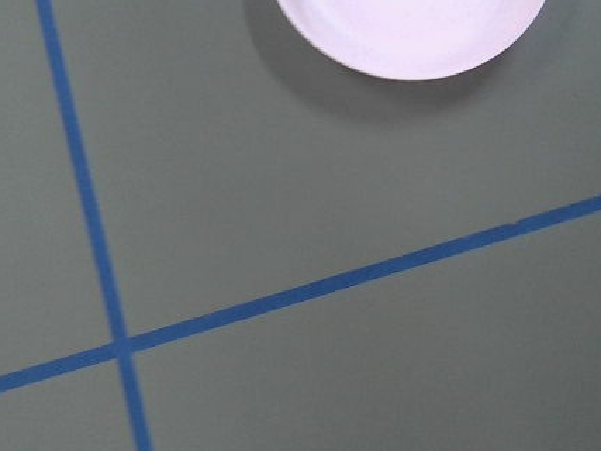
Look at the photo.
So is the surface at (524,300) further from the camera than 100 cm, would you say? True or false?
False
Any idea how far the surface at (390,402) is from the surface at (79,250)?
Just about 22.4 cm.
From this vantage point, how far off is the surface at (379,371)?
42.3 cm, roughly.
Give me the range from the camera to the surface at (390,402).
Estimated at 42.1 cm.
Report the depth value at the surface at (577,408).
42.3 cm or so.
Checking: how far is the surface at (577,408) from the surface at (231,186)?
Best guess: 26.9 cm.
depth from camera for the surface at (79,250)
The surface at (79,250) sits about 42.9 cm away.
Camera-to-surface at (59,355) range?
It's roughly 42.1 cm from the lens.
